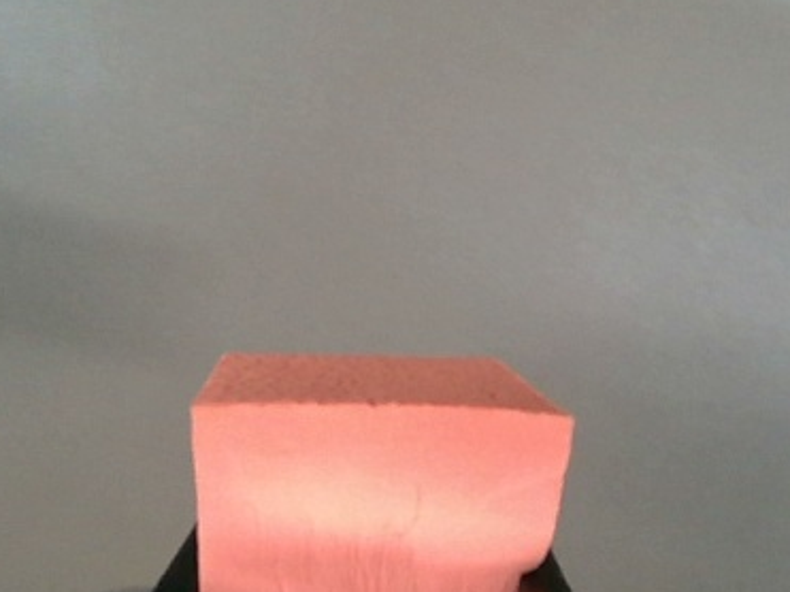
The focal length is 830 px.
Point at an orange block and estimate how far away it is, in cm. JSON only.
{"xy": [382, 495], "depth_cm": 12.6}
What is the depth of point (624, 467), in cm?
48.8
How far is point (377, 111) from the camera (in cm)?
45.9
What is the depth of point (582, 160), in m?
0.471
